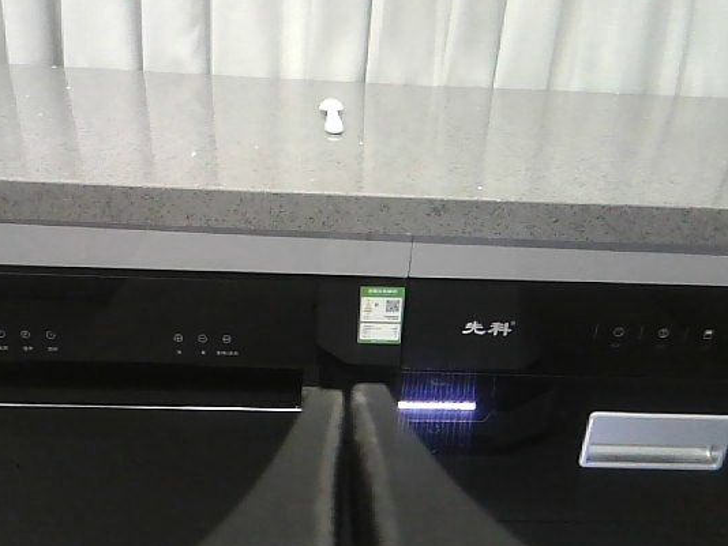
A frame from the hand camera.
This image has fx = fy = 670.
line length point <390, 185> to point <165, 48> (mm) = 703
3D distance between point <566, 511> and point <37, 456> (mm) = 598
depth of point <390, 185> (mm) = 656
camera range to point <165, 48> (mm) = 1171
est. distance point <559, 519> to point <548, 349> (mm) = 237
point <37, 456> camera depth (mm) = 733
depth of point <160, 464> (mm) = 751
